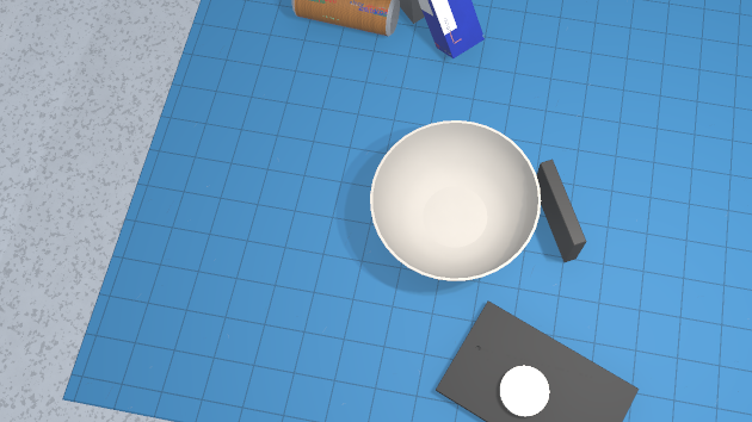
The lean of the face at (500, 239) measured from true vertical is 48 degrees.
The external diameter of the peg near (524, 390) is 5.4 cm.
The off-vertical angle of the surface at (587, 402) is 90 degrees.
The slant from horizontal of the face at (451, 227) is 0 degrees.
